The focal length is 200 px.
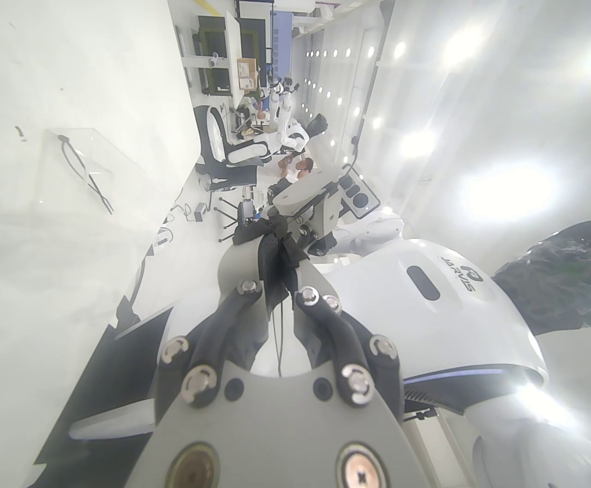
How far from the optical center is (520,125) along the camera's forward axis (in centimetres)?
265.8

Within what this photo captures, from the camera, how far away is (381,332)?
1.095 feet

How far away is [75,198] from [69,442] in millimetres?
677

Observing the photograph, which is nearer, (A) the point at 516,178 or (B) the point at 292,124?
(B) the point at 292,124

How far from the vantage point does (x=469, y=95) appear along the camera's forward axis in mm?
3212

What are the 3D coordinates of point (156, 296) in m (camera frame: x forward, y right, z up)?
(1.591, -0.985, -0.419)

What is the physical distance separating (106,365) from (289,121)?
7.505 feet

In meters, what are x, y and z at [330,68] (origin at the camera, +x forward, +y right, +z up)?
(5.686, 1.272, 4.783)

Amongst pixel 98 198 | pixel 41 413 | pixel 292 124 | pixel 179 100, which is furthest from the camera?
pixel 292 124

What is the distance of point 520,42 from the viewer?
259.4 cm

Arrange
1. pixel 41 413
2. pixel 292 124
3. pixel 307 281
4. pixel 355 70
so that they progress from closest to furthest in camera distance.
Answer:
pixel 307 281 → pixel 41 413 → pixel 292 124 → pixel 355 70

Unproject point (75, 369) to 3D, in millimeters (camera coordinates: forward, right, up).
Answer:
(228, -231, -141)

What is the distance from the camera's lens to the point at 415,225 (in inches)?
173.63

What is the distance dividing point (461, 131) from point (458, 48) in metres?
1.265

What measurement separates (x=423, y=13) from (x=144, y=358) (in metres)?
6.148

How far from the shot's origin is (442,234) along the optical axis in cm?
387.6

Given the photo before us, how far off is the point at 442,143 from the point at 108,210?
4.906 m

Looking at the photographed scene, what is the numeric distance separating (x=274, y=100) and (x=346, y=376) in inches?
108.29

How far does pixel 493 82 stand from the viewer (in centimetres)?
290.6

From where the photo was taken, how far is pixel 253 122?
12.220 feet

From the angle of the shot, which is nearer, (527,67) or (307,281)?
(307,281)

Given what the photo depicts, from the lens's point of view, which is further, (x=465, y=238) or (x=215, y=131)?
(x=465, y=238)

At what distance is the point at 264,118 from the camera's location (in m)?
3.113
